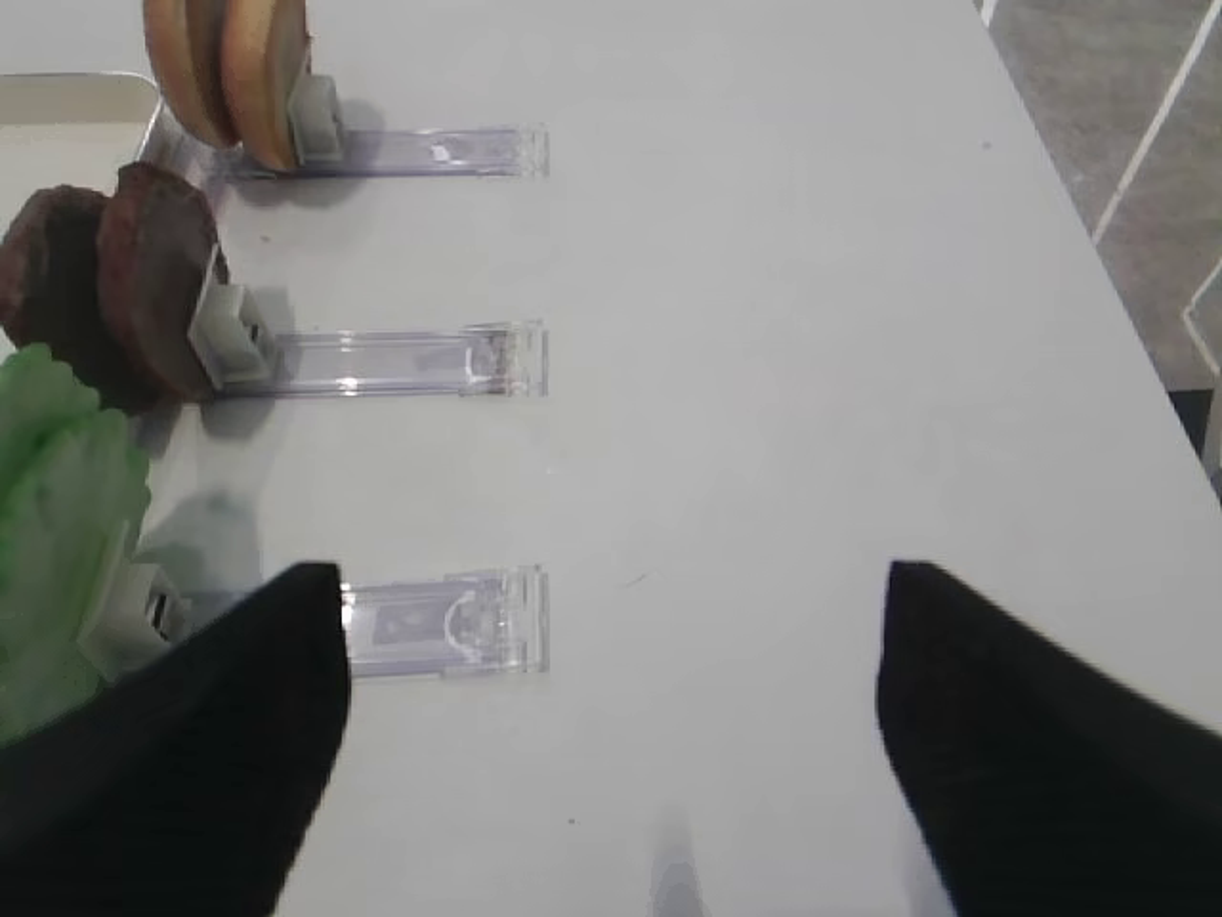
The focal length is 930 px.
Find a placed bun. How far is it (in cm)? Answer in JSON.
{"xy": [264, 46], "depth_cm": 41.4}
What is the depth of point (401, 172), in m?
0.491
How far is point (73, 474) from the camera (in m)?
0.280
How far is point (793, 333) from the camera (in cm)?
42.7
